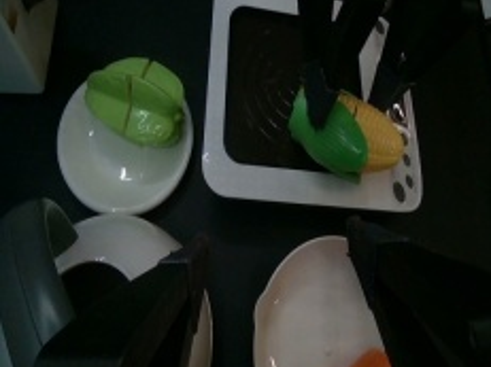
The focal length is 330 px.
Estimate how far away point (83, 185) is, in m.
0.243
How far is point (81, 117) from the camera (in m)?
0.258
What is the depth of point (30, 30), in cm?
24.4
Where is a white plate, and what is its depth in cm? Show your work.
Location: (107, 172)
Edge pixels: (58, 141), (185, 165)
Size in the image = sqrt((185 - 58)^2 + (165 - 141)^2) = 129 px
Actual size: about 9.5 cm
Distance = focal length * actual size / size in the image = 330 * 9.5 / 129 = 24.3 cm
